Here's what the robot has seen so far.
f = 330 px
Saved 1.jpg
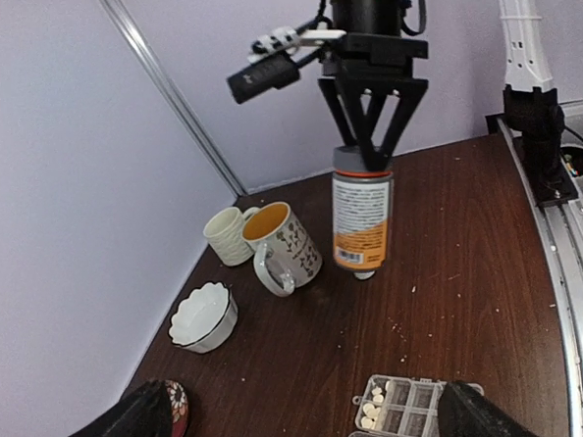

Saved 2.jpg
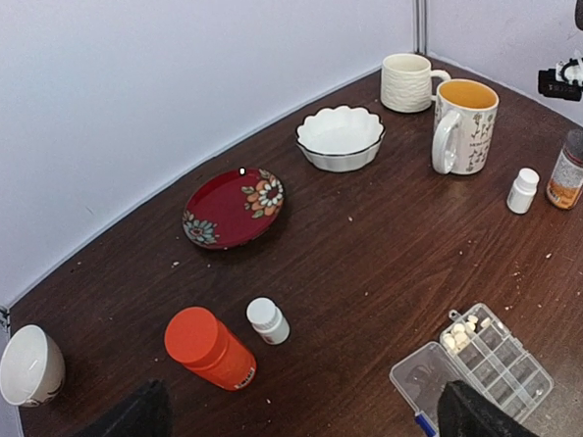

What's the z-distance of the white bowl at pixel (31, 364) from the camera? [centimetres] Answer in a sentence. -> Looking through the camera, the white bowl at pixel (31, 364) is about 34 centimetres away.
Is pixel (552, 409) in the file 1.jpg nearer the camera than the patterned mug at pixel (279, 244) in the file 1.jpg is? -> yes
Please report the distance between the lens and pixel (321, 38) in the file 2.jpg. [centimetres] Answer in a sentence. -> Pixel (321, 38) in the file 2.jpg has a depth from the camera of 62 centimetres.
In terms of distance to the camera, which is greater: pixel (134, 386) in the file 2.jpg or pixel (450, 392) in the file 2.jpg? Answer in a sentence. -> Ranking pixel (134, 386) in the file 2.jpg and pixel (450, 392) in the file 2.jpg by depth, the farther comes out as pixel (134, 386) in the file 2.jpg.
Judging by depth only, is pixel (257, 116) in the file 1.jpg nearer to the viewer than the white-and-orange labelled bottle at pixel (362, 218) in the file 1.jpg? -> no
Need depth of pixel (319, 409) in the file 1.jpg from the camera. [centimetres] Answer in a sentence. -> Seen from the camera, pixel (319, 409) in the file 1.jpg lies at a depth of 35 centimetres.
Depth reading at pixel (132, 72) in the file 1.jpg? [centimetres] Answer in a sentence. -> From the lens, pixel (132, 72) in the file 1.jpg is about 75 centimetres away.
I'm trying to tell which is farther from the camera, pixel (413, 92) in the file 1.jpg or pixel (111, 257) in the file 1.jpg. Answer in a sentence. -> Given pixel (413, 92) in the file 1.jpg and pixel (111, 257) in the file 1.jpg, the farther one from the lens is pixel (111, 257) in the file 1.jpg.
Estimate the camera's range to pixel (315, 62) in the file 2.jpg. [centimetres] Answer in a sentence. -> As far as I can tell, pixel (315, 62) in the file 2.jpg is 64 centimetres from the camera.
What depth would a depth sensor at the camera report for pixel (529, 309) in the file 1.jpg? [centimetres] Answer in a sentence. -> The range from the camera to pixel (529, 309) in the file 1.jpg is 30 centimetres.
